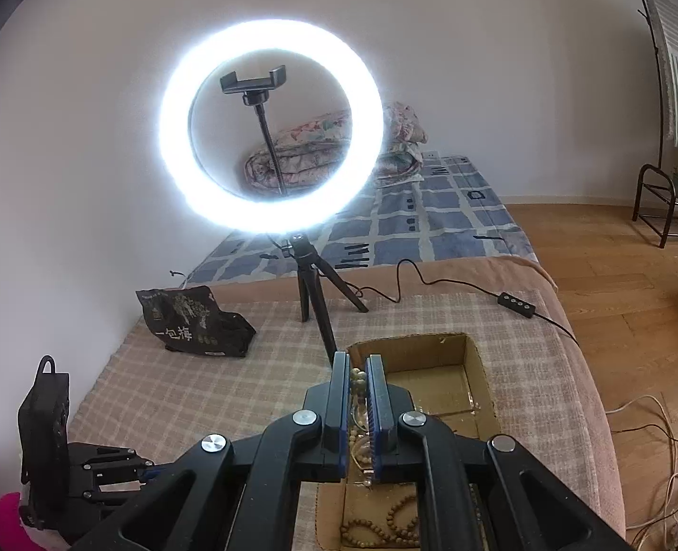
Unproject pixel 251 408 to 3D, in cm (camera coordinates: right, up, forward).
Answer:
(-13.3, -19.6, 38.7)

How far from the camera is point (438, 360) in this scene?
14.29 inches

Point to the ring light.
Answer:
[270,126]

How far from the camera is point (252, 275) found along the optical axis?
2.454ft

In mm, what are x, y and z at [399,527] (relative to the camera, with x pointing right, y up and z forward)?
(57, -250, 204)

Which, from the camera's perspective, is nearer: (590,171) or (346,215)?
(346,215)

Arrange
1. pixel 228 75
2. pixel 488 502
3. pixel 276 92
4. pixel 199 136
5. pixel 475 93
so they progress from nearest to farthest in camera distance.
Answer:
pixel 488 502 < pixel 228 75 < pixel 199 136 < pixel 475 93 < pixel 276 92

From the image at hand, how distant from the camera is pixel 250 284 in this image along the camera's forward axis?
69.3 cm

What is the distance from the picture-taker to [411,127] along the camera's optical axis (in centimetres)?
96.1

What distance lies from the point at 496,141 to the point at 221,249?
4.770ft

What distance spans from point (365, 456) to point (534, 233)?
4.381ft

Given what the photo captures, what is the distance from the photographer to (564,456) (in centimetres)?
20.5

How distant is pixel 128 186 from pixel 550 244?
161.3 centimetres

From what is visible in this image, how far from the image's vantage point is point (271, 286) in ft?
2.157

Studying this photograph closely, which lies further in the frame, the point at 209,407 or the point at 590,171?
the point at 590,171

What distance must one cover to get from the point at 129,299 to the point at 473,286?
841mm

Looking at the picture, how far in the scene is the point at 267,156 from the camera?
3.654ft

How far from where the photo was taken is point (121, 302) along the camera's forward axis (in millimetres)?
624
